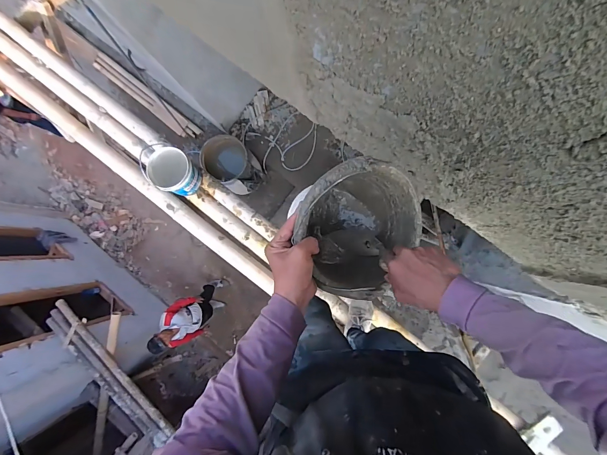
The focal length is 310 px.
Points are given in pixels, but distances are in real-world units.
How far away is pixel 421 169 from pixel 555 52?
1.554 feet

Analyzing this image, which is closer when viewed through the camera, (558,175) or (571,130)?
(571,130)

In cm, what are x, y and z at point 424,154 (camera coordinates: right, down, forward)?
(27.6, -16.5, 70.3)

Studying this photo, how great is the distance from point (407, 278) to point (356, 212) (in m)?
0.250

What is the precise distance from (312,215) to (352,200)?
92 millimetres

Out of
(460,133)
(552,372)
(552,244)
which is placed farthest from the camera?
(552,244)

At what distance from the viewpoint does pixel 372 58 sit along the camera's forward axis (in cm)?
53.7

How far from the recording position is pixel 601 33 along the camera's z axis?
10.78 inches

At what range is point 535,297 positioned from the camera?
1.224 metres

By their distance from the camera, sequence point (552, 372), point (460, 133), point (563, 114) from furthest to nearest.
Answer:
point (460, 133)
point (563, 114)
point (552, 372)

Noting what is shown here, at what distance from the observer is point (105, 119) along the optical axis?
5.252ft

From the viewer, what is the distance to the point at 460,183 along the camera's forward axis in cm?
73.4

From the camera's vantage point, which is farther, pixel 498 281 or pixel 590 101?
pixel 498 281

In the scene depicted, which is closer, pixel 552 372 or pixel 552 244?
pixel 552 372

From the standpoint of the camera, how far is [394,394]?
361 millimetres

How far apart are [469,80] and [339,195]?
0.327m

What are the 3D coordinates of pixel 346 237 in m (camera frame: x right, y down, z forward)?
(0.087, 0.021, 0.633)

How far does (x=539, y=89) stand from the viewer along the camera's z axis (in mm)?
364

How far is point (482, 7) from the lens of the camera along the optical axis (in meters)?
0.325

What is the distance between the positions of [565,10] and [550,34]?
0.028m

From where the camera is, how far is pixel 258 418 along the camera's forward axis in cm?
39.4

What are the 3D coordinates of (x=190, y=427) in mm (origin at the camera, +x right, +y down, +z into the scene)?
(-131, 232, 360)

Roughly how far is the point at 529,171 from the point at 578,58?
0.814 ft
